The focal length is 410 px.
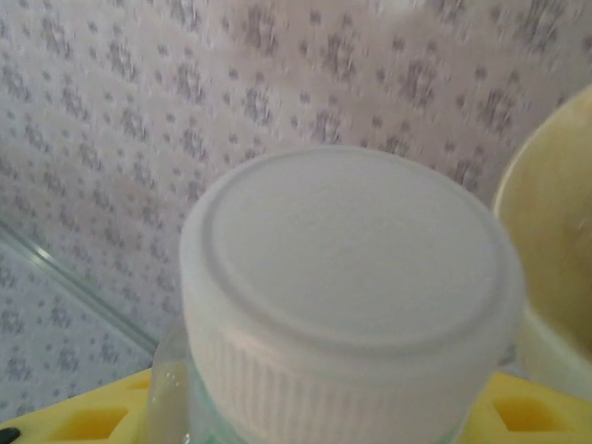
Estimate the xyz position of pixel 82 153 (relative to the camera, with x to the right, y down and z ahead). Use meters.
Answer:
(-0.322, -0.103, 0.618)

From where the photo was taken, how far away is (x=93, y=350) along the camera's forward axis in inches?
33.76

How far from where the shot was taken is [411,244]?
0.201 feet

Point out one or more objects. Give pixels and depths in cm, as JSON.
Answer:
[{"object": "white-capped bottle", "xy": [349, 291], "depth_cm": 5.6}]

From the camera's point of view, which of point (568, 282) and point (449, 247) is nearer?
point (449, 247)

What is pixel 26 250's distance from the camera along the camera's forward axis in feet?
2.627

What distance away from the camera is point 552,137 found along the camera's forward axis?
24.5 cm

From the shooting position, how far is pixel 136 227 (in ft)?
2.307

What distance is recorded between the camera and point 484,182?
1.564ft

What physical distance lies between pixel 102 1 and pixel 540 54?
1.507 ft

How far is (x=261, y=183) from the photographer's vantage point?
0.226 ft

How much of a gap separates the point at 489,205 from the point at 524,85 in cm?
15.0

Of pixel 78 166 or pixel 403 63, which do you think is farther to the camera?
pixel 78 166

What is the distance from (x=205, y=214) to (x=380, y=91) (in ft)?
1.359

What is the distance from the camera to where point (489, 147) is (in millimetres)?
448

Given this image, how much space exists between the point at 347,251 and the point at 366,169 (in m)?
0.019

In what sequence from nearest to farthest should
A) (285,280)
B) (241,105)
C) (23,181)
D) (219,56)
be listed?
(285,280) → (219,56) → (241,105) → (23,181)

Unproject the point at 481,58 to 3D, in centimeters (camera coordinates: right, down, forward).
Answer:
(18.0, -15.9, 39.2)
